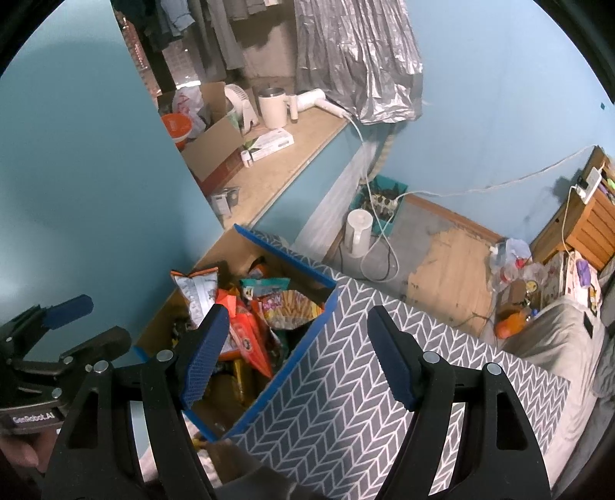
Measured in 3D, the distance from the white mug near (273, 105) to the beige ledge near (291, 165) is 24.3 cm.
The image puts the white kettle near (357, 232) at a depth of 103.4 cm.
Between the spot at pixel (452, 283) and the beige ledge near (291, 165), the one more in the foreground is the beige ledge near (291, 165).
Between the spot at pixel (105, 204) and the white mug near (273, 105), the lens is nearest to the spot at pixel (105, 204).
